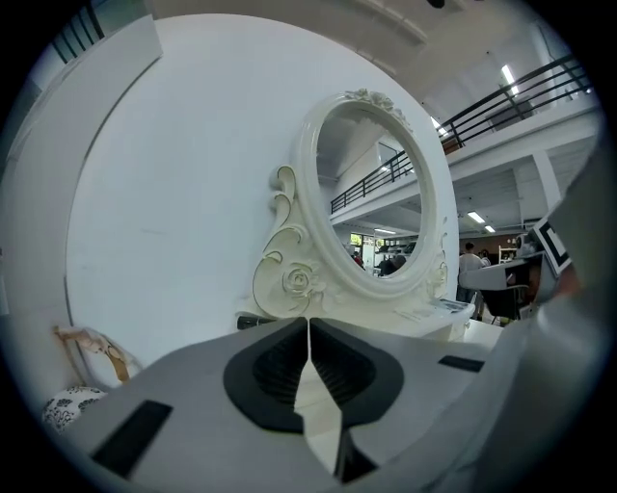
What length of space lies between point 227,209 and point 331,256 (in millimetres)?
223

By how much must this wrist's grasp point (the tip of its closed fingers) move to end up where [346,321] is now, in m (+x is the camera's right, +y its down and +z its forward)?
(0.082, 0.122, 0.194)

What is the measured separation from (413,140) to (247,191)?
61.0cm

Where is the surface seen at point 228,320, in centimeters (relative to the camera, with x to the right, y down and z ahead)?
(-15.1, 14.6, 24.2)

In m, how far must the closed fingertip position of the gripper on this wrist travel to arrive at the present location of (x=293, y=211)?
0.207

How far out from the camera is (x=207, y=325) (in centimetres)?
23.2

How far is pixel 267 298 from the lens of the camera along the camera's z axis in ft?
0.830

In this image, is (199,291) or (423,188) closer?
(199,291)

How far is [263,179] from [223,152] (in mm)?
113

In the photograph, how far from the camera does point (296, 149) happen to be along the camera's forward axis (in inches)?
11.03

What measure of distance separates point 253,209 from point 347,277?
0.772ft

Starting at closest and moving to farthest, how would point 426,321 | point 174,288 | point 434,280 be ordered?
point 174,288
point 426,321
point 434,280

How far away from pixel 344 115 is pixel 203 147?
1.344ft

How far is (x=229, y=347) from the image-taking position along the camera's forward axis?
0.181 ft

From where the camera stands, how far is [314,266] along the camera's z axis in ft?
0.937

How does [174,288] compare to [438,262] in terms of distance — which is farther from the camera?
[438,262]

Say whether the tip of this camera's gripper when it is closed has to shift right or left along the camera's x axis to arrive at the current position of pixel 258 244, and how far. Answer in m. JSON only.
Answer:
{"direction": "left", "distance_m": 0.099}

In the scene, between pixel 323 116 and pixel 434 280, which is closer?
pixel 323 116

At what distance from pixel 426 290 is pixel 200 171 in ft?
2.283

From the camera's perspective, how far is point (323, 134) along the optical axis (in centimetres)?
33.3

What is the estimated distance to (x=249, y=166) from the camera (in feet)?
0.873

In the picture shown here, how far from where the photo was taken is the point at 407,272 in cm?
36.9

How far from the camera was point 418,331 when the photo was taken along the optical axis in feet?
0.760

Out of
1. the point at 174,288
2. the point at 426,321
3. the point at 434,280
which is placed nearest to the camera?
the point at 174,288

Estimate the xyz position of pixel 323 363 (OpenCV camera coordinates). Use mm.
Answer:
(10, 77, 78)

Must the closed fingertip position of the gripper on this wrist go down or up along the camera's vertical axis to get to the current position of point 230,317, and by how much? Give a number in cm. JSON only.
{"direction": "down", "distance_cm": 8.6}

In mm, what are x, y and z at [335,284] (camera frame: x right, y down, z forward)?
(61, 86, 301)
